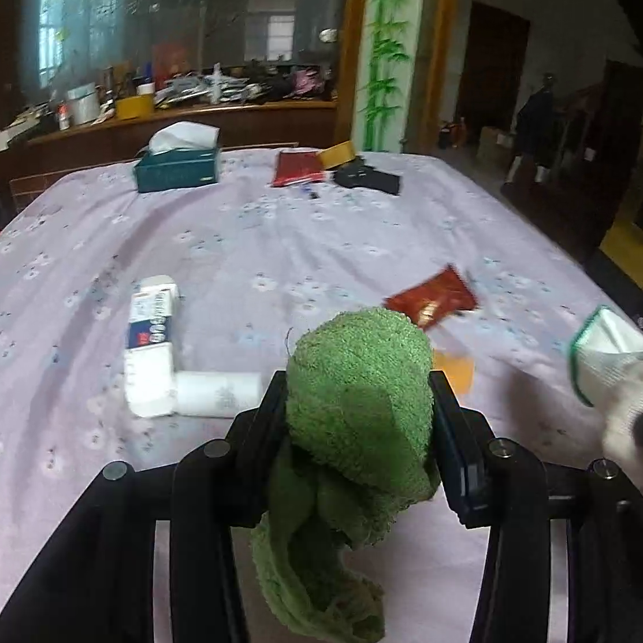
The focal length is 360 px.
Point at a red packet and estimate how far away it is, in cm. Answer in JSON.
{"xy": [444, 293], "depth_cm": 29.8}
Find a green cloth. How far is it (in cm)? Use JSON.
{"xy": [351, 463], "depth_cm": 8.4}
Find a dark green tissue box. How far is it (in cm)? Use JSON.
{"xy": [178, 168], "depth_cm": 49.4}
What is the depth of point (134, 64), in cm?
73.3
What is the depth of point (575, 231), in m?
2.23
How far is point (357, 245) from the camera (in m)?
0.41
